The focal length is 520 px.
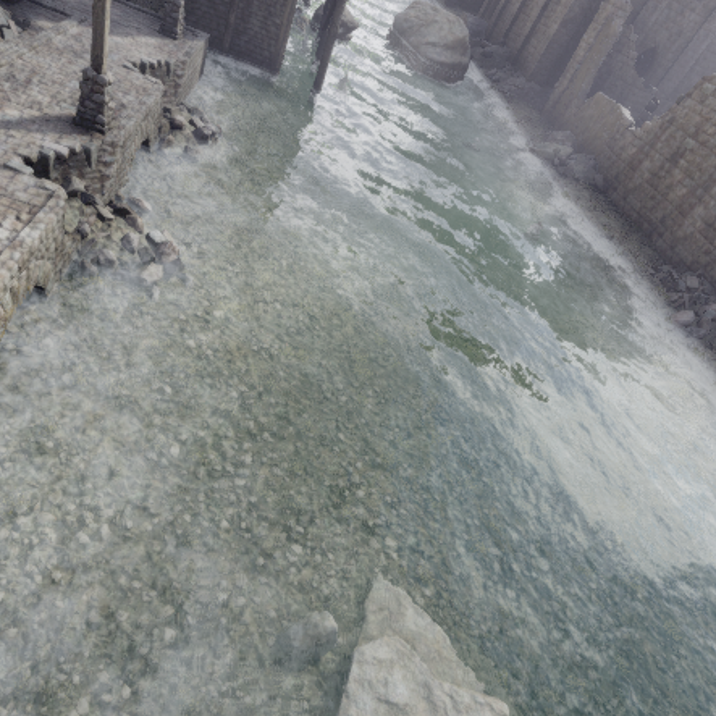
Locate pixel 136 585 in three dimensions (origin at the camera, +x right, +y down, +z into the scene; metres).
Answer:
(-3.36, 3.46, 7.29)

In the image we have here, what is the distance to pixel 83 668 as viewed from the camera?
6259 millimetres

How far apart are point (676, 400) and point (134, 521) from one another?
18.1 metres

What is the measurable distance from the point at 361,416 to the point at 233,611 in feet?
18.5

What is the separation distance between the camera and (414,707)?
7591mm

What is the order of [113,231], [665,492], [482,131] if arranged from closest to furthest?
[113,231], [665,492], [482,131]

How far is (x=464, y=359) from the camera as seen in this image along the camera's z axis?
633 inches

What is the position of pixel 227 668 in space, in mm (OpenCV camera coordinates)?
(-1931, 4558, 7133)

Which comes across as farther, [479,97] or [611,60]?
[479,97]

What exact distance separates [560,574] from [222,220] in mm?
12907

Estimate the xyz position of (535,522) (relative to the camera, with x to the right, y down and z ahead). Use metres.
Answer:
(4.03, 3.86, 12.31)

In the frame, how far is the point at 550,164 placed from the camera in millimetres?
33445

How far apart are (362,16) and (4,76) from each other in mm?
41738

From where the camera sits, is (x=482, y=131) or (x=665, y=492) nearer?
(x=665, y=492)

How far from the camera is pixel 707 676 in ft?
36.5

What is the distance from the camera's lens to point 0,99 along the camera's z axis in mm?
11954

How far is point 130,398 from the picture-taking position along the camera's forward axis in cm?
953

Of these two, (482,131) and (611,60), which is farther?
(611,60)

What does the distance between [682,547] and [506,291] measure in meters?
10.3

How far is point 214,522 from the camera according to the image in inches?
340

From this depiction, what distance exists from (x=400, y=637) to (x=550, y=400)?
10.1 m

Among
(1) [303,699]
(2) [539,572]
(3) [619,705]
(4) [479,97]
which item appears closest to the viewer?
(1) [303,699]

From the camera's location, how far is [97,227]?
39.3ft
